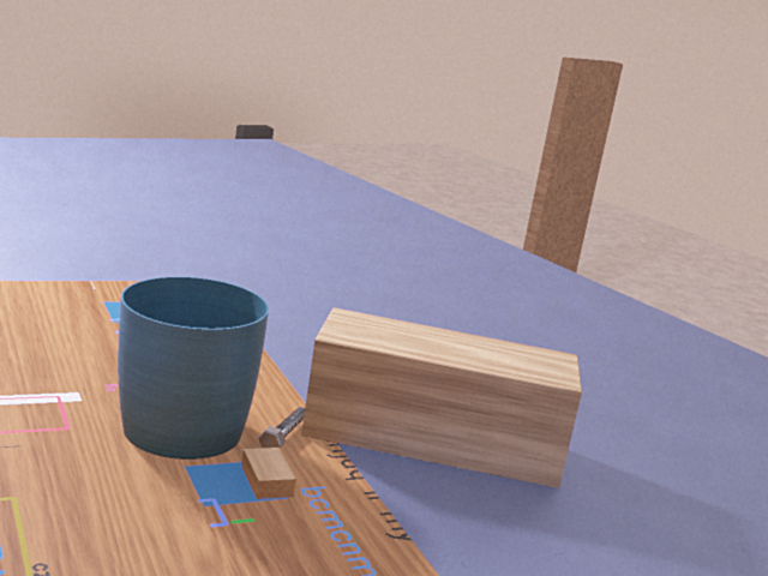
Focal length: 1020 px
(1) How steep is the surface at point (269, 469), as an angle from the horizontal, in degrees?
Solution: 0
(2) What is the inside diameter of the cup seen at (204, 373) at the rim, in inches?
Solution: 3.8
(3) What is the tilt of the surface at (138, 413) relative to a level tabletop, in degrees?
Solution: 82
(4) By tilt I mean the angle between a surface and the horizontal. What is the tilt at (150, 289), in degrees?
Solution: 90
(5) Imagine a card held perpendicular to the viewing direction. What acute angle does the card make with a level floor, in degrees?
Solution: 72
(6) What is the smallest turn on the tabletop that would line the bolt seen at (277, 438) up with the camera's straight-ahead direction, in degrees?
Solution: 16
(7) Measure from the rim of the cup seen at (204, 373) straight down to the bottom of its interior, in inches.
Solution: 3.6
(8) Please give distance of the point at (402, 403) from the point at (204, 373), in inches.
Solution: 5.8
